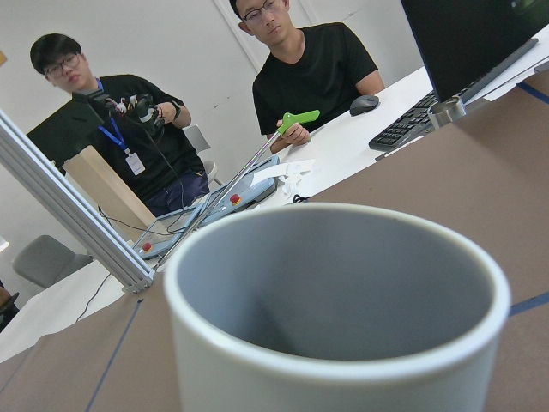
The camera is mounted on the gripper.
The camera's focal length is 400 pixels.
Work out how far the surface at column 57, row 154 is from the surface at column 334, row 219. Approx. 1.49 m
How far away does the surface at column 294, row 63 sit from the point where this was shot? Approx. 1.46 m
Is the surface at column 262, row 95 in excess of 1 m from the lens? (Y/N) Y
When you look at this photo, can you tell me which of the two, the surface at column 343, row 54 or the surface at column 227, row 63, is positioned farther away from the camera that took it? The surface at column 227, row 63
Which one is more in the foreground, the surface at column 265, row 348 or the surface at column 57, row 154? The surface at column 265, row 348
